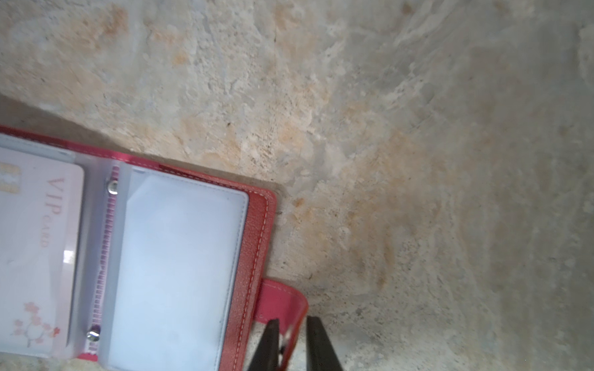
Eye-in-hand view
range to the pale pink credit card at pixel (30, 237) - 96 millimetres.
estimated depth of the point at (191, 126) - 111 millimetres.
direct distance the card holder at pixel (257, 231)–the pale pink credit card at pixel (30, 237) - 100 millimetres.
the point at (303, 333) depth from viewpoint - 111 millimetres.
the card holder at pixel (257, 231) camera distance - 108 millimetres.
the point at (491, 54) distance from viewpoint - 107 millimetres.
